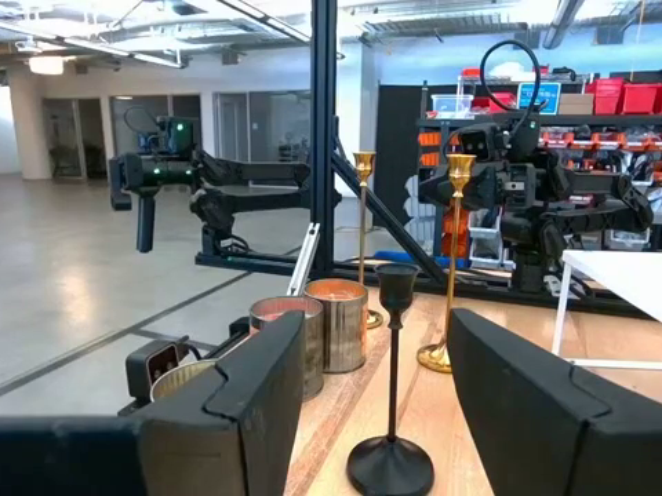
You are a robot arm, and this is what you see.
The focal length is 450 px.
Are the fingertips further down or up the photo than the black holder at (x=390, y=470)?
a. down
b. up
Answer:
b
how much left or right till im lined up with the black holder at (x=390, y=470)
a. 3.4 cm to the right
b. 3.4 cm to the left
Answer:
a
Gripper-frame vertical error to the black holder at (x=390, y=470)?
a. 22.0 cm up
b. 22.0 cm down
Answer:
b
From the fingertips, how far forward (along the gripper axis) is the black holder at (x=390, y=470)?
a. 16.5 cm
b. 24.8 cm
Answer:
a
